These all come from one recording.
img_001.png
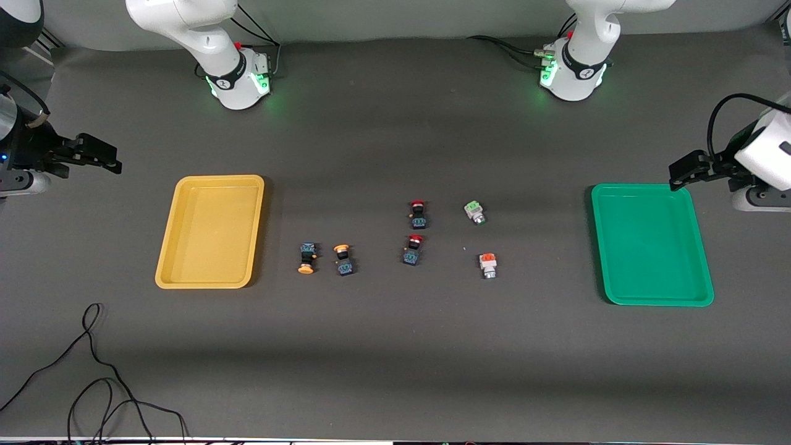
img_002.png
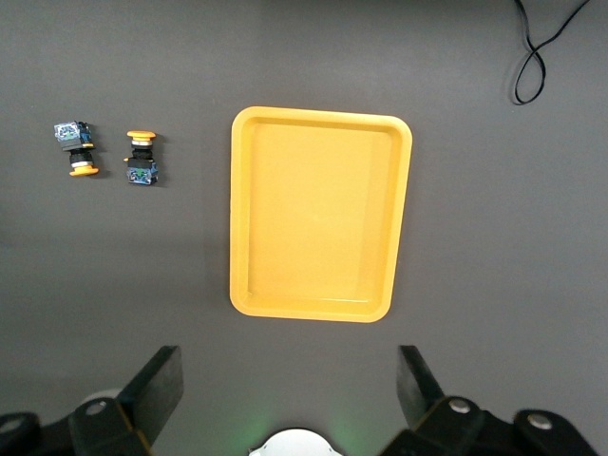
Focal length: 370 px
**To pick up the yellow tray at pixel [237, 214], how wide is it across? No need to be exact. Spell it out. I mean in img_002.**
ten inches

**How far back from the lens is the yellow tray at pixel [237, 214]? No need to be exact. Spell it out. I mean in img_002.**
twenty-two inches

